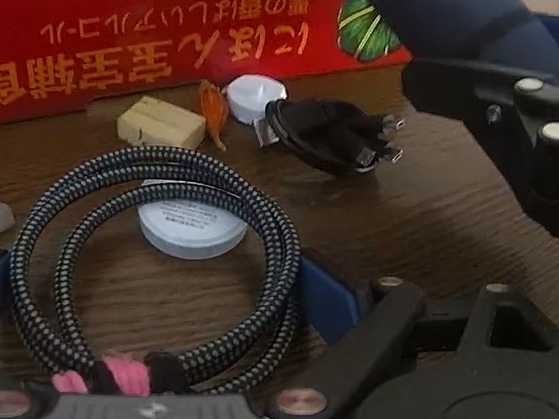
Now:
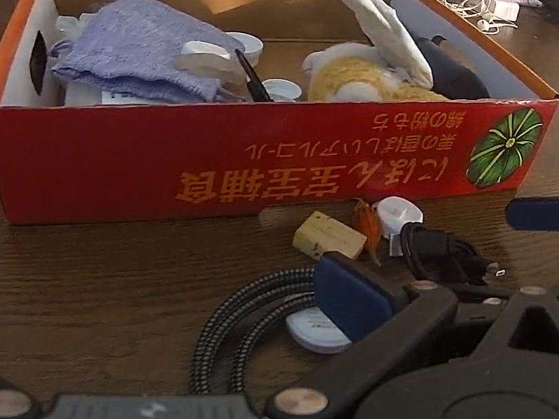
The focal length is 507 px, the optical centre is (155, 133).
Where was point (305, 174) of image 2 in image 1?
[123, 55]
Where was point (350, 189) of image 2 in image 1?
[188, 69]
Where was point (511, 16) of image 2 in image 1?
out of view
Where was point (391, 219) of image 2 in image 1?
[246, 100]
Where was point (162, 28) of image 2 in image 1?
out of view
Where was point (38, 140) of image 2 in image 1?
out of view
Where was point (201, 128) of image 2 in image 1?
out of view
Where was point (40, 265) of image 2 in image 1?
out of view
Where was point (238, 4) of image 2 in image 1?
out of view
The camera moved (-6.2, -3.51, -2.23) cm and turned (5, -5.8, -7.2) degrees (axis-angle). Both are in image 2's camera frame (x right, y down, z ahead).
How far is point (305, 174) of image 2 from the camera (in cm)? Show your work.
In image 1: (123, 55)
Lens distortion: small
Corrected for the turn = (123, 55) rotated by (-5, 5.8, 7.2) degrees = (182, 100)
Disparity in x = 182 − 305 = -123 px
Pixels from centre = 182 − 155 = 27 px
Depth = (focal length × move right − pixels from centre × move ahead) / disparity = (507 × (-6.2) − 27 × (-2.23)) / (-123) = (-3143.4 − (-60.21)) / (-123) = -3083.19 / (-123) = 25.1 cm
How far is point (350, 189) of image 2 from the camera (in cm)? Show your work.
In image 1: (188, 69)
Lens distortion: too large to triangulate
Depth ≈ 25.1 cm
